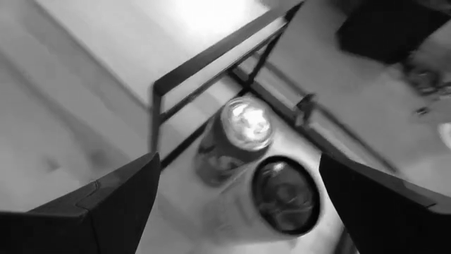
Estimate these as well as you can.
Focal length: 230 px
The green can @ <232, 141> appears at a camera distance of 198 mm.
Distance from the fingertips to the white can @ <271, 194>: 51 mm.
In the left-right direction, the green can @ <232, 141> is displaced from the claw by 4 mm left.
